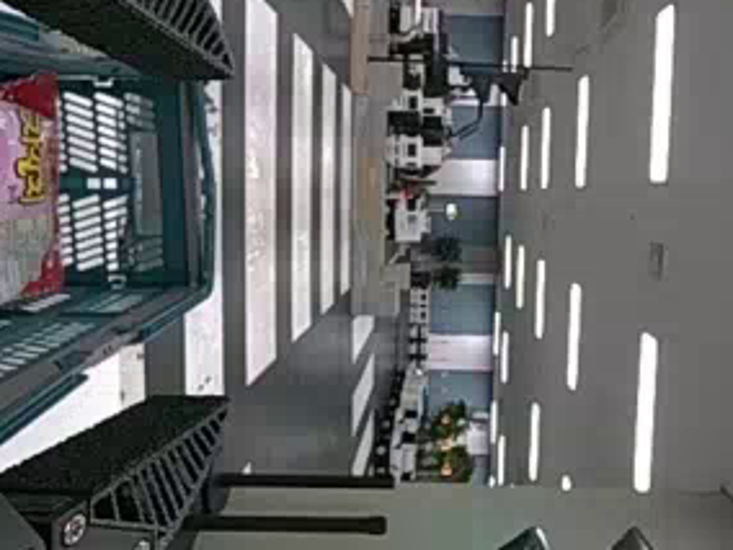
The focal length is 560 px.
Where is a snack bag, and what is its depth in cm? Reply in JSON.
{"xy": [16, 143], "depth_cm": 39.8}
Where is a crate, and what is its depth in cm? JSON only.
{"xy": [138, 192], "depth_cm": 49.0}
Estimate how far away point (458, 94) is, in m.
11.857
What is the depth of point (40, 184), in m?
0.424
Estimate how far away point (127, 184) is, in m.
0.486
